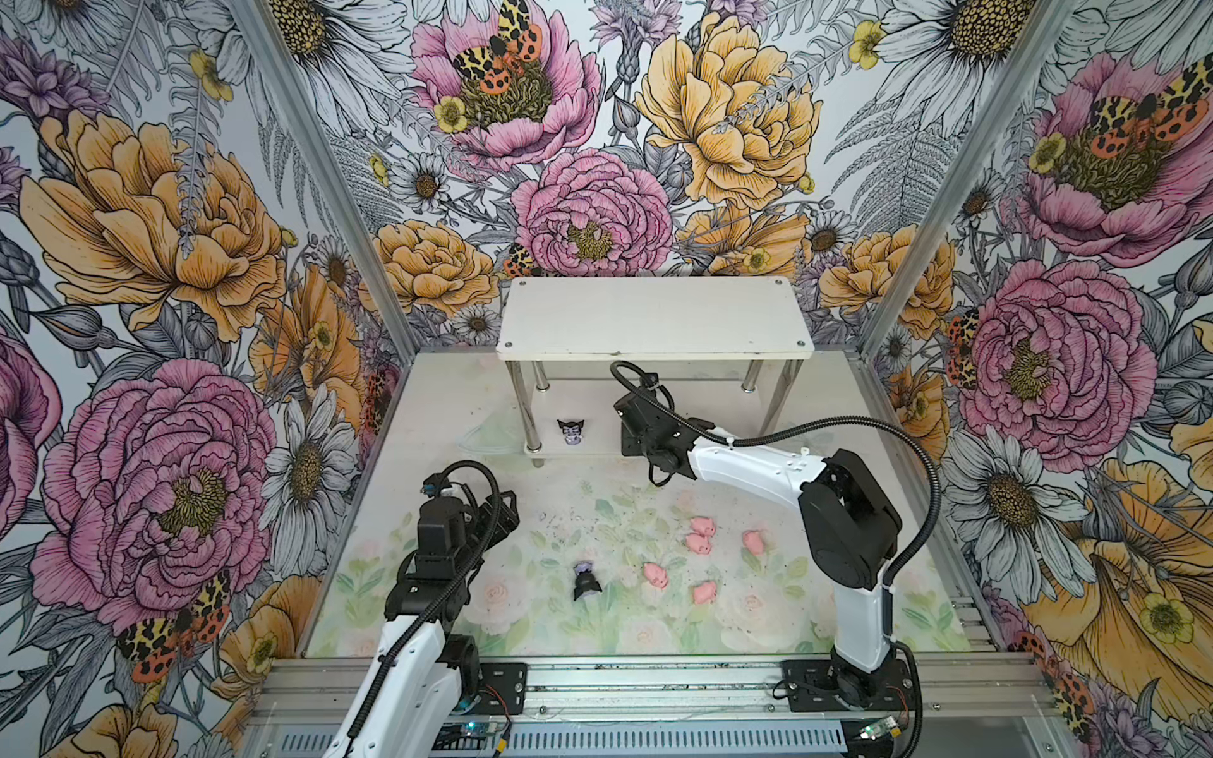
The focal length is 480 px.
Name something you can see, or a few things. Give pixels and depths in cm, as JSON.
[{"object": "black purple figure toy", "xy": [585, 582], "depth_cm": 83.8}, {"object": "purple black-eared figure toy", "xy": [572, 431], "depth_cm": 92.7}, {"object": "white two-tier shelf", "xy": [541, 322], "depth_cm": 79.6}, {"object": "aluminium base rail", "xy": [603, 686], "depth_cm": 76.7}]
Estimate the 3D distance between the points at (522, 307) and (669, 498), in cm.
47.4
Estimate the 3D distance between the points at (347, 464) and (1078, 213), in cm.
133.1
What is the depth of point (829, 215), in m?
1.003
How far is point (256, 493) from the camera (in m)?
0.737
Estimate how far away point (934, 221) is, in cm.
98.1
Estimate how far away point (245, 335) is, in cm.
71.4
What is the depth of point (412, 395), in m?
1.134
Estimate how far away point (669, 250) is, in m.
1.055
